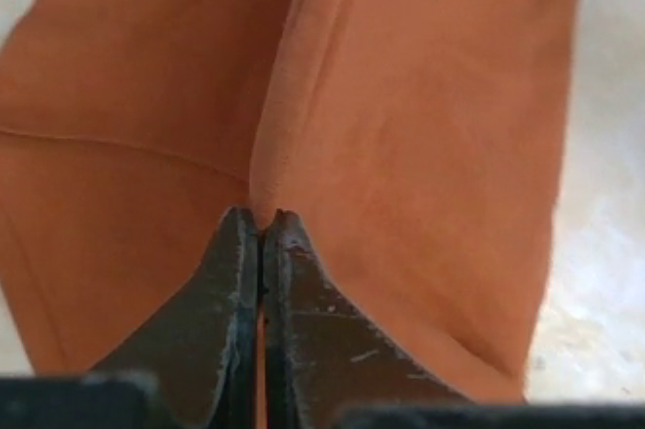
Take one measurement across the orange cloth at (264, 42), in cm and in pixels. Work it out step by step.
True size ≈ 17.2 cm
Edge pixels: (17, 27), (569, 61)
Size in the image = √((569 − 17)² + (61 − 27)²) = 553 px
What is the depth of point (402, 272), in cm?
24.4
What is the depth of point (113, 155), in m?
0.247
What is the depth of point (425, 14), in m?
0.251
